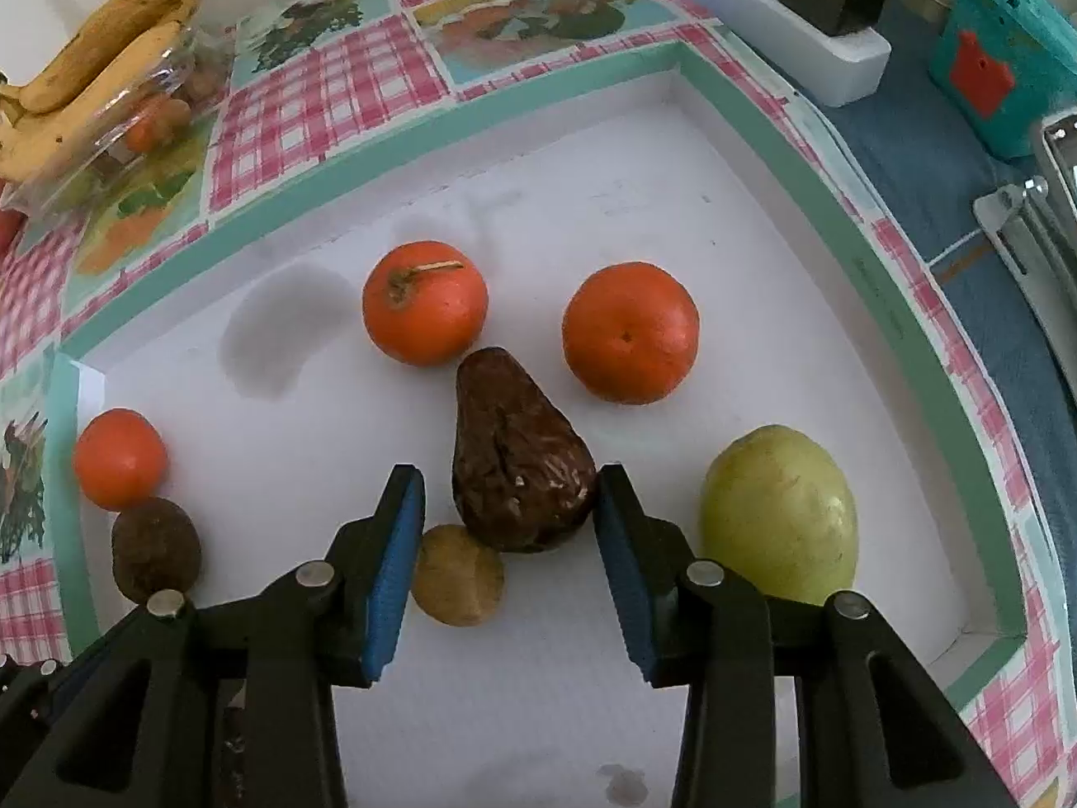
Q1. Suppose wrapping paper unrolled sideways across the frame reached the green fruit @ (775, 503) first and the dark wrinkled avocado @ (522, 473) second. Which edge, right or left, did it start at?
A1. Right.

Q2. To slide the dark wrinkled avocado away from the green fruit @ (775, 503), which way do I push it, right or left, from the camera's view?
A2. Left.

